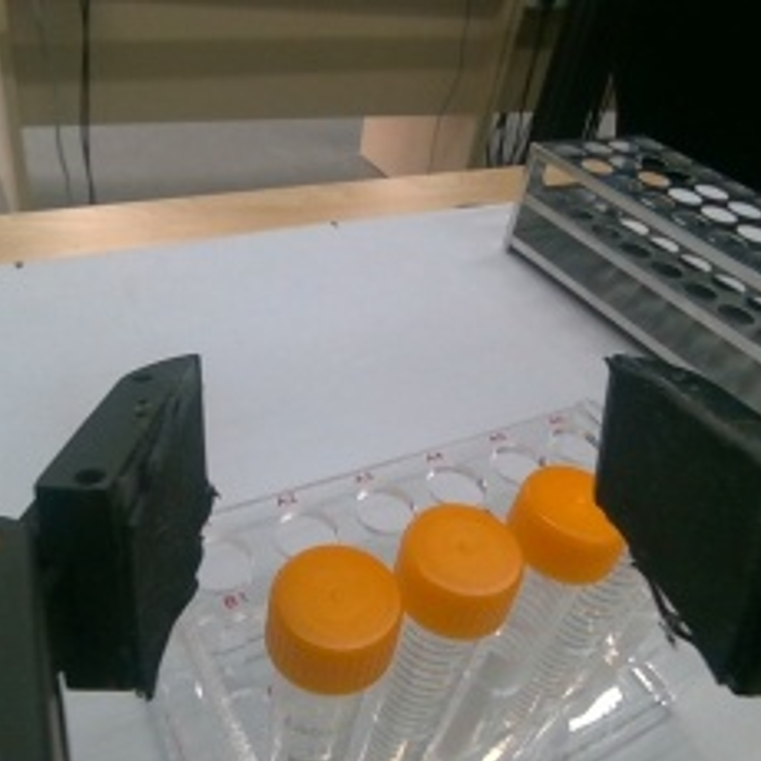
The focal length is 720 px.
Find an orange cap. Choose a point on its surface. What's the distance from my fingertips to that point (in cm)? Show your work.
Where the fingertips would meet: pixel (394, 409), depth ≈ 11.2 cm
Orange cap: pixel (332, 603), depth ≈ 10.9 cm
Ahead = object depth − fingertip depth = 10.9 − 11.2 = -0.3 cm
Right of the fingertips ≈ -1.0 cm
Down from the fingertips ≈ 2.9 cm
Total distance = √(ahead² + right² + down²) = √((-0.3)² + (-1.0)² + 2.9²) = 3.1 cm
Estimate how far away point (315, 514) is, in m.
0.191
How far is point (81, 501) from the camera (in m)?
0.071
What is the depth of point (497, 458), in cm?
21.8
